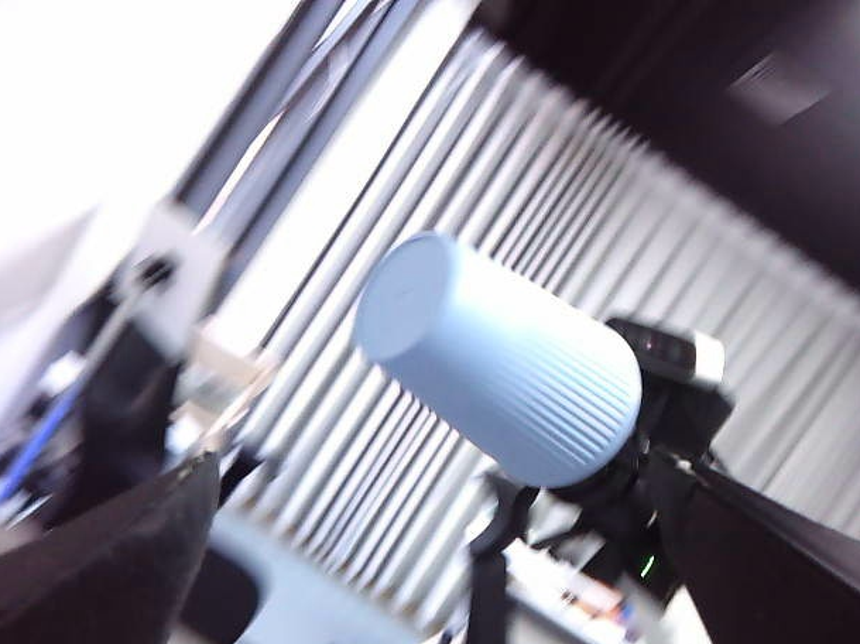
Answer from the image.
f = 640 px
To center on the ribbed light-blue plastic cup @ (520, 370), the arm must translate right.
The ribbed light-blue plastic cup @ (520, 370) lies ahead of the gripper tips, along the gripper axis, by 7.1 in.
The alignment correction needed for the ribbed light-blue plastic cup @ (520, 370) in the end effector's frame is 1.7 in right and 2.2 in down.
